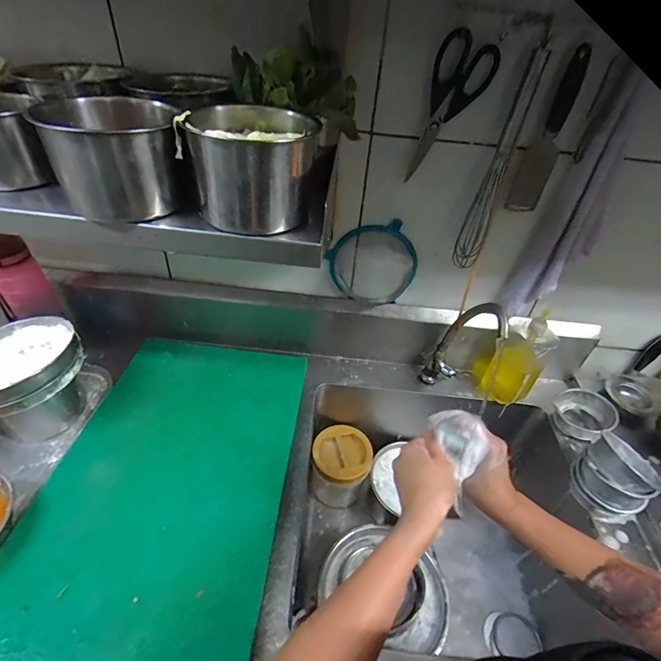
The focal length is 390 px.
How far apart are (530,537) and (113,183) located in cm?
62.8

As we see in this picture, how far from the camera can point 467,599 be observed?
81.5 centimetres

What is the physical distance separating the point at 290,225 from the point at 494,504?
0.42 m

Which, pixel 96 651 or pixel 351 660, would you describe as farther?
pixel 96 651

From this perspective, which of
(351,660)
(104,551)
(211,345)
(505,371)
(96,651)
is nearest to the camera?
(351,660)

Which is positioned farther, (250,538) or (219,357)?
(219,357)

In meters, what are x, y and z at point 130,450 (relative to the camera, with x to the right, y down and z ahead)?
(-0.339, 0.203, 0.653)

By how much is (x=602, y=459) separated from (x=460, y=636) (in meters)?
0.46

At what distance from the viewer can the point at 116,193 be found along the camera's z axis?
443mm

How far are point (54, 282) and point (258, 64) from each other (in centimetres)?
65.2

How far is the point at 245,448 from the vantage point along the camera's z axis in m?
0.70

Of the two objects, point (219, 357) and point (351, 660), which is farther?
point (219, 357)

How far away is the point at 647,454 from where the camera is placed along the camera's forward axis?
73.2 centimetres

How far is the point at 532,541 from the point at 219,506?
0.44 metres

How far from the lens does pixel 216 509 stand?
60.4cm

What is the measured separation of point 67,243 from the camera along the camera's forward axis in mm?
802

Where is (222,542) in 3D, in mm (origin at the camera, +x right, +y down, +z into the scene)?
(-160, 315, 572)

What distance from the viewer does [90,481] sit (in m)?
0.61

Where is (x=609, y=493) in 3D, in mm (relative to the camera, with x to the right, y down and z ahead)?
(450, 263, 622)

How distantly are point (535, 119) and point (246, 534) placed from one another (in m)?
0.79

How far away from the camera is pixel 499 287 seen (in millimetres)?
787

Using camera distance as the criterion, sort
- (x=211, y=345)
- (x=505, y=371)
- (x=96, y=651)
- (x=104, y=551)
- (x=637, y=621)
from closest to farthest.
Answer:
(x=637, y=621) < (x=96, y=651) < (x=104, y=551) < (x=505, y=371) < (x=211, y=345)

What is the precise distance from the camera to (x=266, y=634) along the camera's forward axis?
20.42 inches
